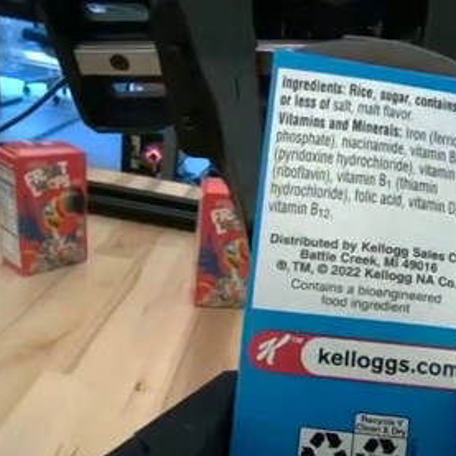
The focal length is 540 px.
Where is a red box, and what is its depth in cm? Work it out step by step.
Pixel: (41, 167)
Edges: (40, 142), (40, 272)
Size in pixels = 272 − 142 = 130 px
Actual size ≈ 13.0 cm
Distance = focal length × actual size ÷ size in pixels = 540 × 13.0 ÷ 130 = 54.0 cm
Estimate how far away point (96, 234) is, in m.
0.661
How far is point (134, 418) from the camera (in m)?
0.394
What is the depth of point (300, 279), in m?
0.089
